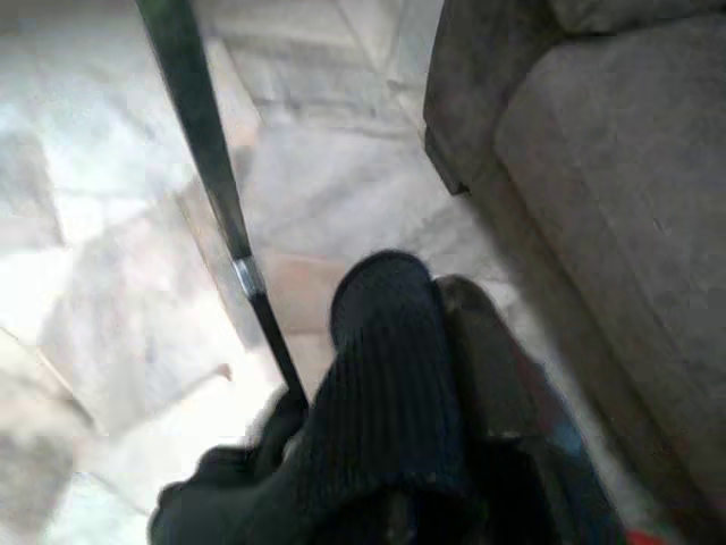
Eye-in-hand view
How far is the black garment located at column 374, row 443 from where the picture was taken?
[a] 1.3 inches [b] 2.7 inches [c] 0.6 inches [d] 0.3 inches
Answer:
[b]
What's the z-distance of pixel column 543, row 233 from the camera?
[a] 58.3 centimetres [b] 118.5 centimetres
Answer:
[a]
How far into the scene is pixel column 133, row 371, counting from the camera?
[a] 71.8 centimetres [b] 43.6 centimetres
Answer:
[a]
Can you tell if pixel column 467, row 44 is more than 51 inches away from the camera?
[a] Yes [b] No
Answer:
[b]
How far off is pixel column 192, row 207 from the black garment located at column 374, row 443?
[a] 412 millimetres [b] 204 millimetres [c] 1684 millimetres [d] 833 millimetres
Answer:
[d]
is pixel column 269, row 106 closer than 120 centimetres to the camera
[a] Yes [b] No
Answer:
[a]
